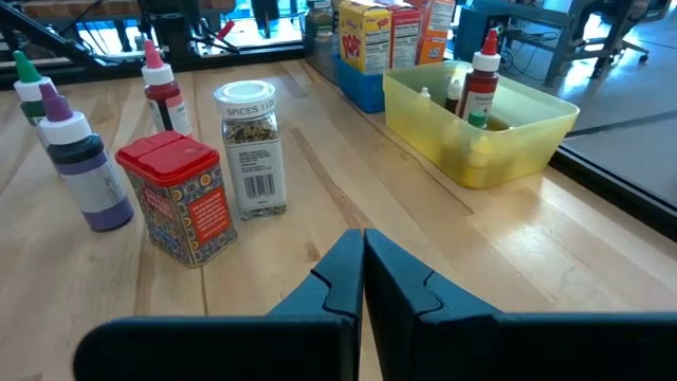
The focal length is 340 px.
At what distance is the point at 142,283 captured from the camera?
0.24 metres

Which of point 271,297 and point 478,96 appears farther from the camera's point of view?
point 478,96

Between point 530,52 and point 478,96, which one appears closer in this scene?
point 478,96

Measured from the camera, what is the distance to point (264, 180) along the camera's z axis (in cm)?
28.0

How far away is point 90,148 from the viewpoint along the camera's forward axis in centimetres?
25.3

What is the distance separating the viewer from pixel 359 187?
0.34 metres

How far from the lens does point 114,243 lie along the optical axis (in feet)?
0.91

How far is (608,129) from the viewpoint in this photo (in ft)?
7.30

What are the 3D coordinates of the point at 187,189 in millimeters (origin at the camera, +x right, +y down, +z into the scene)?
(-97, 0, 223)

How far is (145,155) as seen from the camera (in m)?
0.23

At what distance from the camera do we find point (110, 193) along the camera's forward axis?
0.28m

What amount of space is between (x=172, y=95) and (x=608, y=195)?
17.12 inches

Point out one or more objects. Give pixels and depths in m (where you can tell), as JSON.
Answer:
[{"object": "yellow plastic tray", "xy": [487, 129]}, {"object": "violet-labelled dropper bottle", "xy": [83, 173], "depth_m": 0.255}, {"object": "red-lidded paprika tin", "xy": [178, 197], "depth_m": 0.221}, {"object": "white-capped glass spice jar", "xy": [250, 148]}]

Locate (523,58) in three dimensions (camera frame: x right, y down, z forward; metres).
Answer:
(1.646, -1.164, 3.018)

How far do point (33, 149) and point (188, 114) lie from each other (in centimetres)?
17.9

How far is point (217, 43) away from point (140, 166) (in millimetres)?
513

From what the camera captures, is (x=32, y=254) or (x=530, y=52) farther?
(x=530, y=52)

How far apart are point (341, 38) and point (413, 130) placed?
0.19 metres
